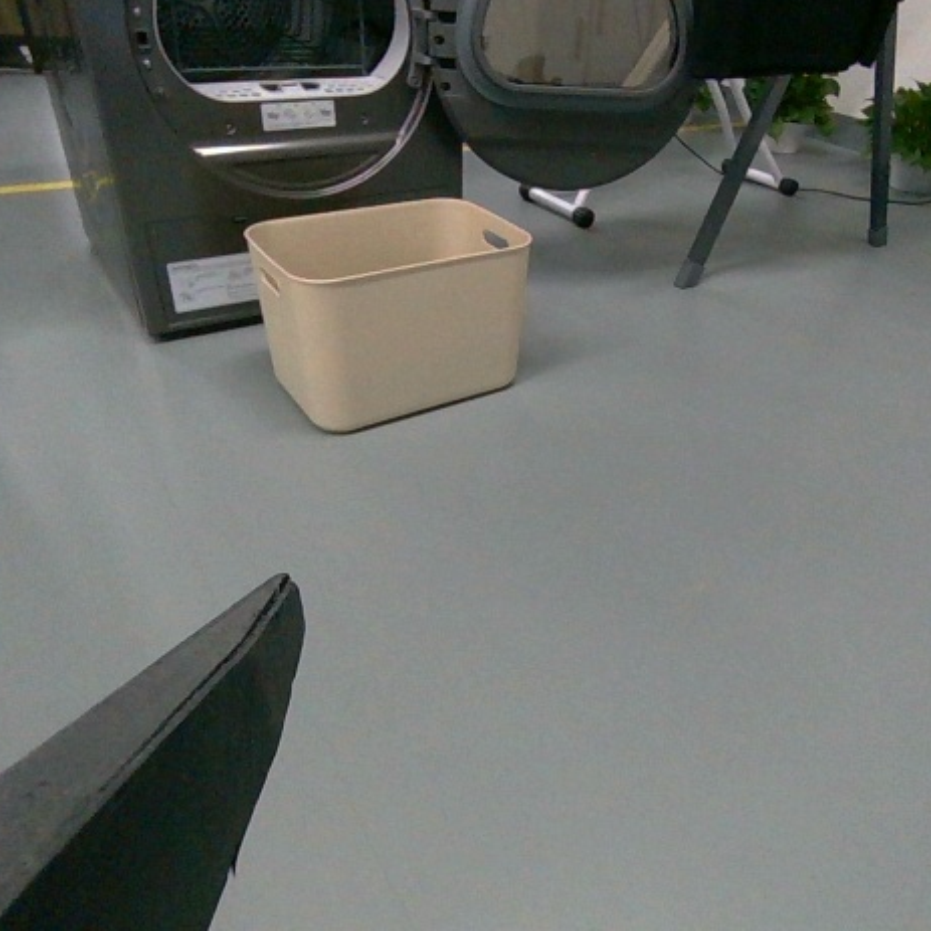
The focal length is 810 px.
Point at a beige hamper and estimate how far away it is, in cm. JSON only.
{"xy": [350, 306], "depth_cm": 107.3}
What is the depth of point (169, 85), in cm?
117.3
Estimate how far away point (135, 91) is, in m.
1.153
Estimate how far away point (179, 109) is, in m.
1.194
